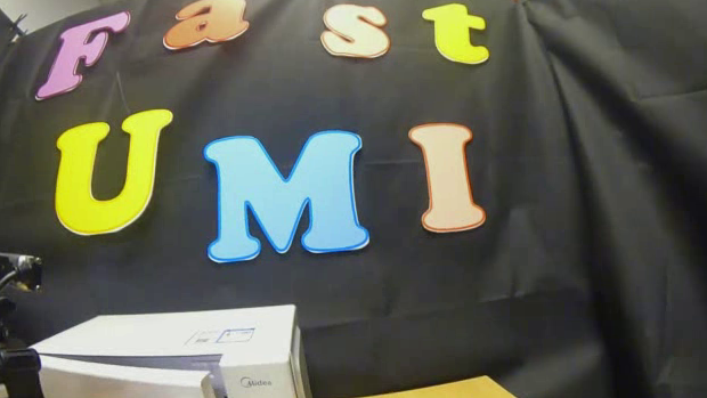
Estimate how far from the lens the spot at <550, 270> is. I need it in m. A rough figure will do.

It's roughly 0.81 metres from the lens.

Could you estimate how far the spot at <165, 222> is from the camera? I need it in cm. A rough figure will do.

The spot at <165, 222> sits about 73 centimetres away.

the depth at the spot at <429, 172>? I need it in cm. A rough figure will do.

That's 85 centimetres.

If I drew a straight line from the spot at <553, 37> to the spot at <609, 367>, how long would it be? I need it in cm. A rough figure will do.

They're about 112 centimetres apart.

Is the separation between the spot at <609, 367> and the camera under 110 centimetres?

Yep.

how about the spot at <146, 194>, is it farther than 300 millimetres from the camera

Yep.

